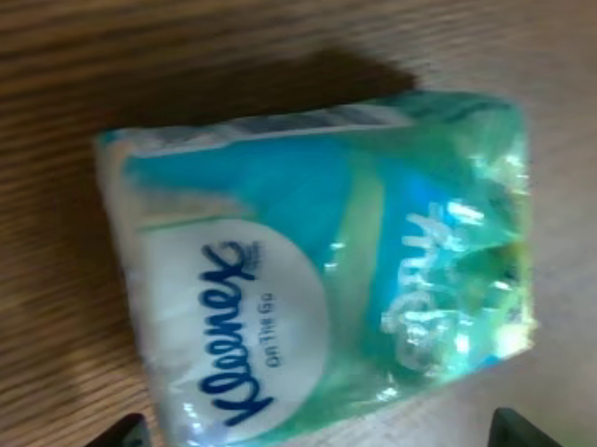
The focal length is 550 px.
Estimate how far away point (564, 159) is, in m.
0.152
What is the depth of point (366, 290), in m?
0.083
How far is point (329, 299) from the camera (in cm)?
8.0
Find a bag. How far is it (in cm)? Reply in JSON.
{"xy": [319, 228], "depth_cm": 7.8}
